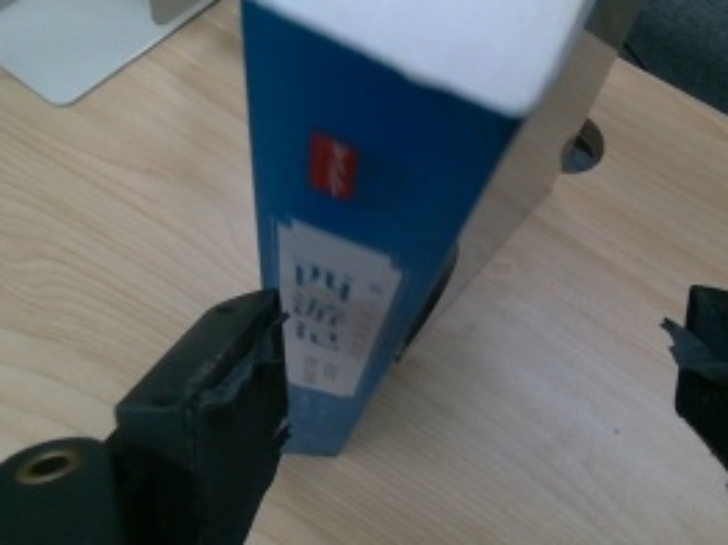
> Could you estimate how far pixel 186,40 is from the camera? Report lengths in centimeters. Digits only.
38.4
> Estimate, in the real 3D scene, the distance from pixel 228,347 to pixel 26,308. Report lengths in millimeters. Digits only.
266
